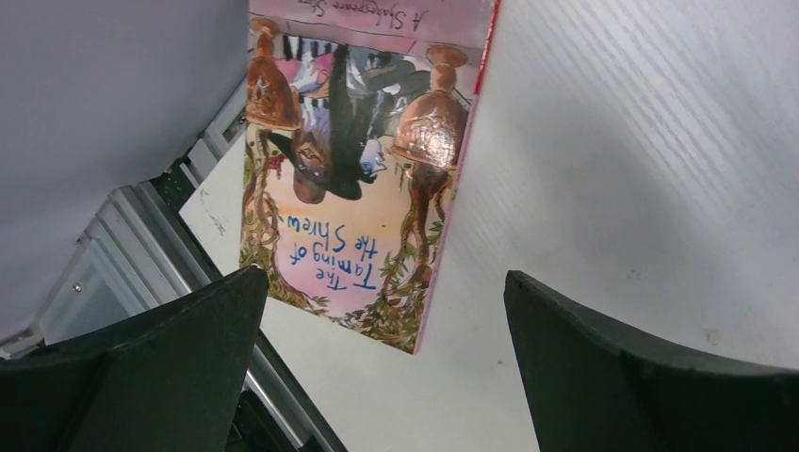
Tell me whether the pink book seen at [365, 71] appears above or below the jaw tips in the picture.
above
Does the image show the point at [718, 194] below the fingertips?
no
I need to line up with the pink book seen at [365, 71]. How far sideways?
0.5 in to the left
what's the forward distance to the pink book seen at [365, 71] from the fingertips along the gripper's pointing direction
~4.4 in
